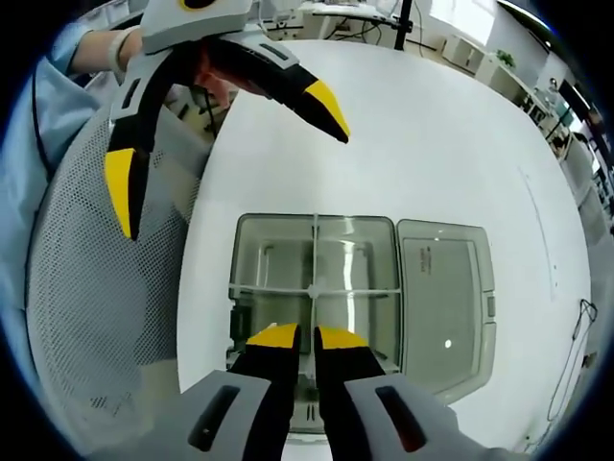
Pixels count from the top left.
Checking: how far is the box at pixel (251, 257) from my camera right now in cm? Reply in plain English.

I'd say 18.0 cm.

Is the camera closer to point (436, 242) than to point (202, 233)?

Yes.

Could you work out the distance between point (436, 242) and the box at pixel (251, 257) in cm? Reply in plain English.

16.6 cm

